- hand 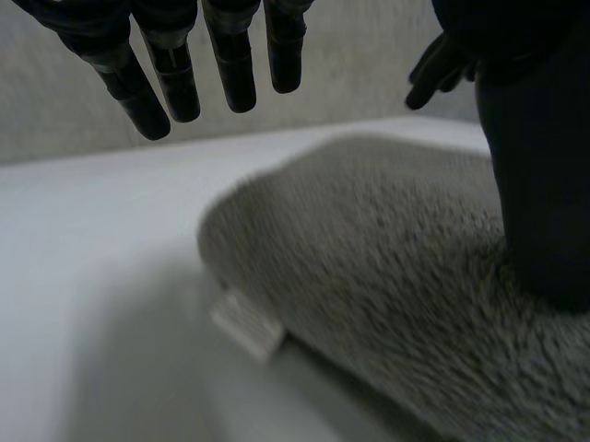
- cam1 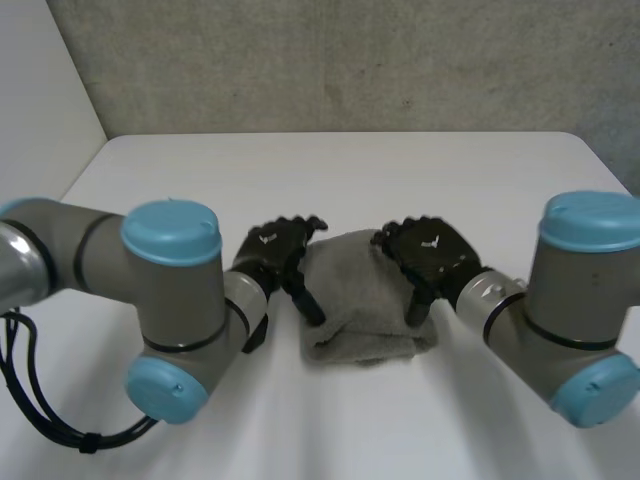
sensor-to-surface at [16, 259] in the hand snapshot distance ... 10.7 inches.
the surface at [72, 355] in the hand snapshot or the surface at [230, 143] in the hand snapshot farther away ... The surface at [230, 143] in the hand snapshot.
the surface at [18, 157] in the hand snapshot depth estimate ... 21.2 inches.
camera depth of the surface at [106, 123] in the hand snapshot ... 22.9 inches.
